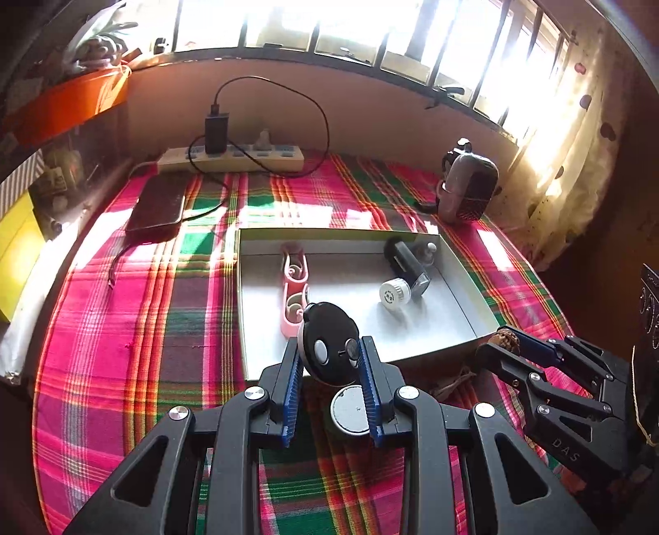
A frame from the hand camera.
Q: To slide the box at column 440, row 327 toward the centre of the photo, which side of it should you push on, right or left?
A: right
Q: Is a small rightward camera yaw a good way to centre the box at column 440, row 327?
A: yes
